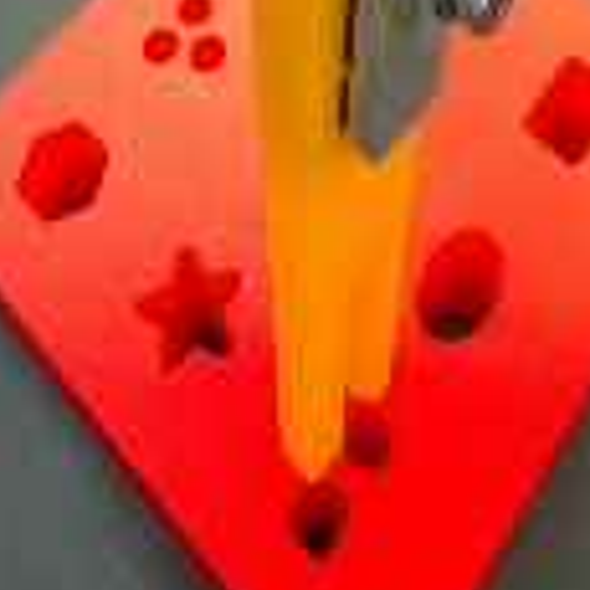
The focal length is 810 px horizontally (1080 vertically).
Operator: Next, the distance between pixel (53, 510) and pixel (115, 525).
A: 2 inches B: 1 inch
Robot: B: 1 inch
Operator: how far away is pixel (228, 253) from pixel (284, 187)
A: 11 inches B: 6 inches
Robot: B: 6 inches
Operator: Camera distance of pixel (115, 264)?
A: 22 inches B: 42 inches C: 6 inches D: 11 inches
Robot: D: 11 inches
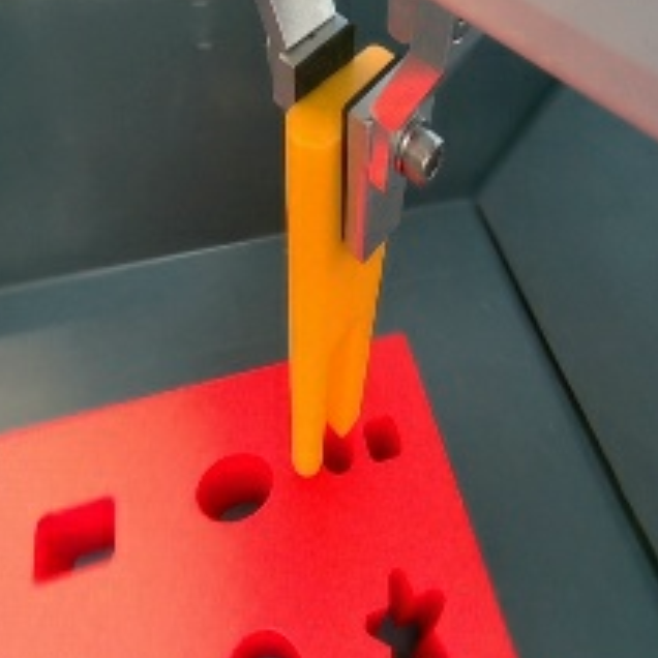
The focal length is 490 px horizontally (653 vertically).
Operator: Next, the distance between pixel (166, 575) and pixel (97, 603).
A: 2 inches B: 4 inches C: 3 inches D: 1 inch
Robot: D: 1 inch
Operator: how far away is pixel (405, 644) from pixel (10, 88)
A: 13 inches B: 8 inches C: 21 inches D: 5 inches
Robot: A: 13 inches
Operator: Camera distance of pixel (311, 280)?
A: 12 inches B: 6 inches C: 3 inches D: 26 inches
Robot: B: 6 inches
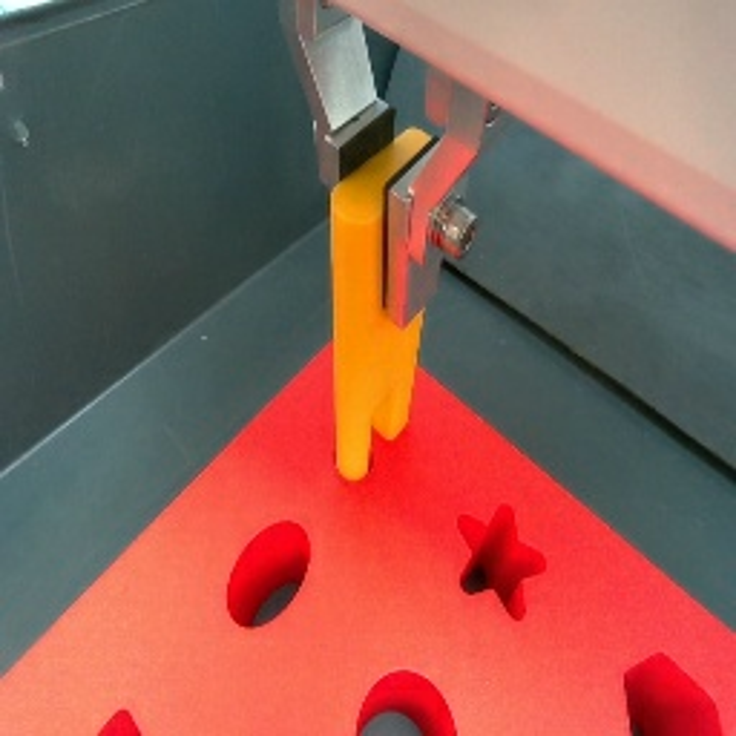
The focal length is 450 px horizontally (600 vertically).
Operator: Next, the distance between pixel (547, 44) and pixel (306, 441).
A: 7 inches B: 4 inches
Robot: A: 7 inches
Operator: how far away is pixel (84, 564) from pixel (168, 30)
A: 18 inches B: 9 inches
Robot: B: 9 inches
Operator: Camera distance of pixel (306, 441)?
A: 6 inches B: 17 inches C: 8 inches D: 12 inches
Robot: C: 8 inches
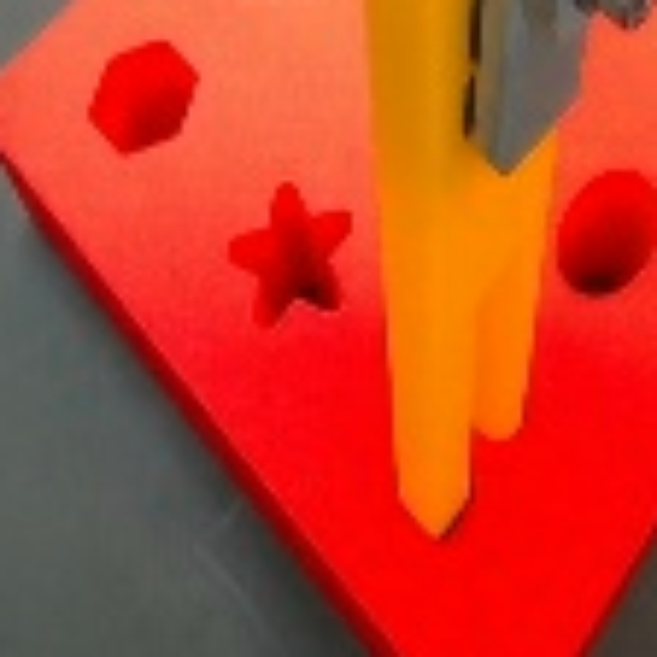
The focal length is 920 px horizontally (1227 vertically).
Operator: Next, the distance between pixel (120, 161) and pixel (618, 390).
A: 6 inches B: 4 inches C: 9 inches D: 3 inches
Robot: A: 6 inches
Operator: how far away is pixel (137, 489) from pixel (513, 636)
A: 5 inches B: 3 inches
Robot: A: 5 inches
Operator: Camera distance of pixel (607, 425)?
A: 27 inches B: 16 inches C: 10 inches
Robot: C: 10 inches
